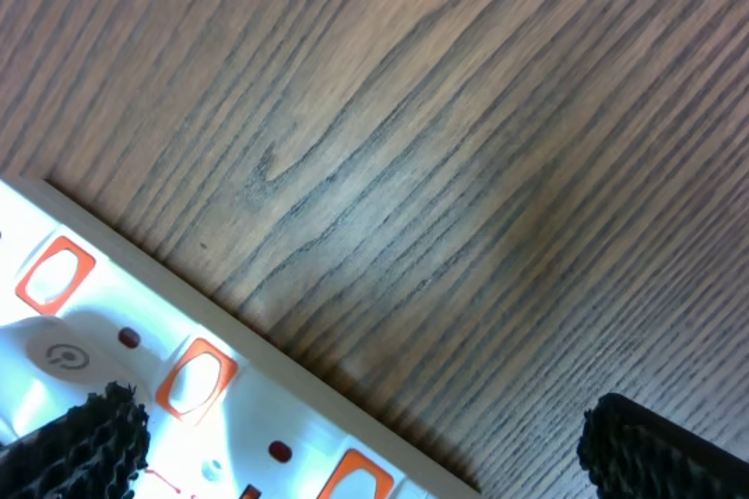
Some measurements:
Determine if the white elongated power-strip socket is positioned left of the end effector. yes
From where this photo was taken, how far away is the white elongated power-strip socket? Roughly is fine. about 126 millimetres
